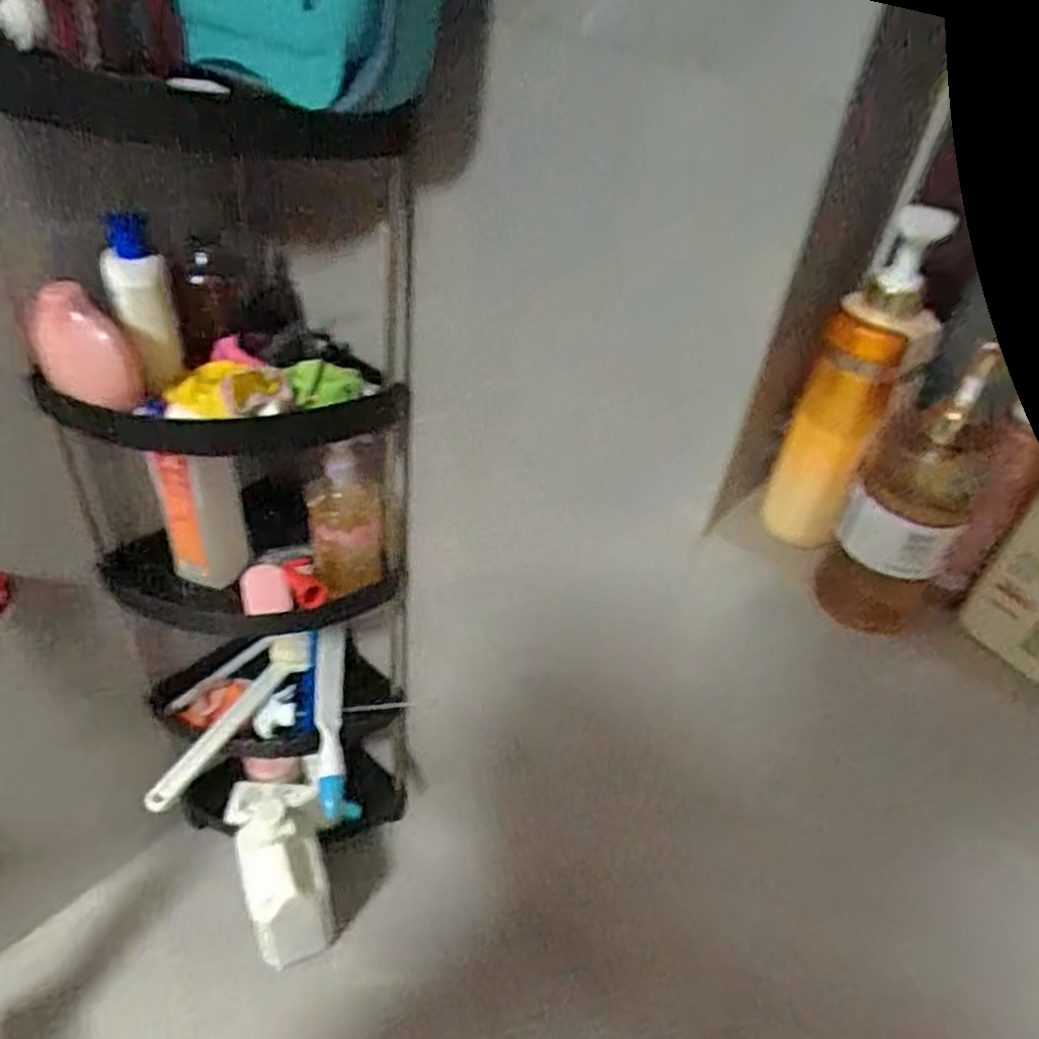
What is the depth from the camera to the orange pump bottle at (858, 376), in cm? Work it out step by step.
Edge pixels: (937, 208), (789, 546)
Physical size across the line of sight ≈ 25.6 cm
Size in the image = sqrt((937 - 789)^2 + (546 - 208)^2) = 369 px
Focal length ≈ 780 px
Distance = focal length * physical size / size in the image = 780 * 25.6 / 369 = 54.1 cm
